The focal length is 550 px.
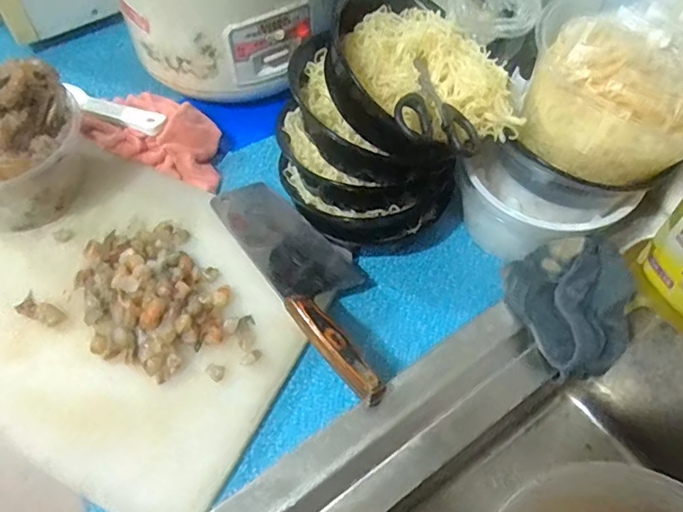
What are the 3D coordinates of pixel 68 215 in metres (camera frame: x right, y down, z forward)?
(-0.289, -0.043, 0.583)

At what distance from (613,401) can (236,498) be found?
425mm

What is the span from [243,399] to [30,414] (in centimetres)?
18.7

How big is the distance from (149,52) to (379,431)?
1.675ft

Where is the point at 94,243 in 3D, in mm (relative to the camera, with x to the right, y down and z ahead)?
(-249, -12, 556)

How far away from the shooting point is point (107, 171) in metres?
0.620

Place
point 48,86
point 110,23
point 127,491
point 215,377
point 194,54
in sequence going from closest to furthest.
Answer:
point 127,491 < point 215,377 < point 48,86 < point 194,54 < point 110,23

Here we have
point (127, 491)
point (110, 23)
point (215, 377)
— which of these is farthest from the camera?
point (110, 23)

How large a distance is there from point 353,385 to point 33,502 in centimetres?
102.1

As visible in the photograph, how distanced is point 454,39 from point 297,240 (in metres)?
0.258

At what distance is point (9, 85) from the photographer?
0.519 metres

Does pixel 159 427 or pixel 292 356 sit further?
pixel 292 356

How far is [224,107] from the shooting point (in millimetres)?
691

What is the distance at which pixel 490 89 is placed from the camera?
1.458 feet

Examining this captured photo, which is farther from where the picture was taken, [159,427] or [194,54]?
[194,54]

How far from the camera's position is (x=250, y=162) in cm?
65.7

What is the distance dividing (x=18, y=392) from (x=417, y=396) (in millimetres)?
353

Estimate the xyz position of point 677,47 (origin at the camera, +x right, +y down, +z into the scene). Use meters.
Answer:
(0.258, -0.160, 0.422)

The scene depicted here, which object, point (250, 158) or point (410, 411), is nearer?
point (410, 411)

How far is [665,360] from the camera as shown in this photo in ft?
1.707

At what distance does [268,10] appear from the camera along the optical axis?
61.7 centimetres

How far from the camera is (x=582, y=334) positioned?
43.5cm

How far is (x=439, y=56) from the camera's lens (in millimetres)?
458
